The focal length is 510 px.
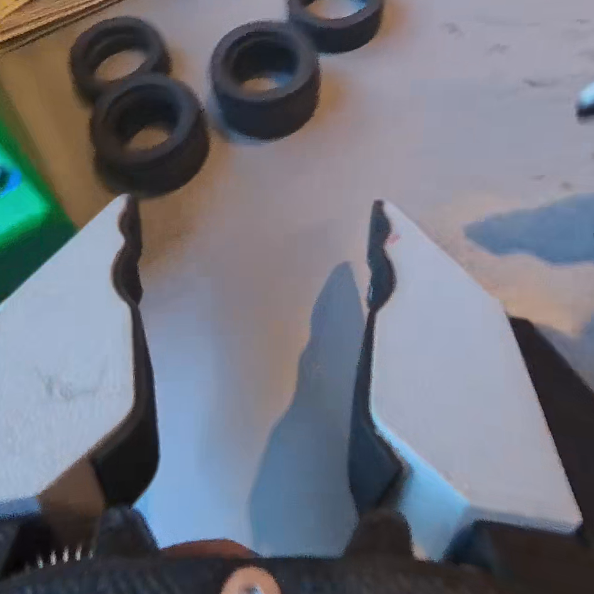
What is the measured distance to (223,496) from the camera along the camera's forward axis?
0.525ft

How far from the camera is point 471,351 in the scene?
0.289 feet

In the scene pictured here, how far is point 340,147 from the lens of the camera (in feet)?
0.649

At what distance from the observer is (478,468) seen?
71mm

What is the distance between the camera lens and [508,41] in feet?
0.693

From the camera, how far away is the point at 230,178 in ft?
0.640

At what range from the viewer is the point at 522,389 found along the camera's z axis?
0.082m

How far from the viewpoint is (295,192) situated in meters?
0.192
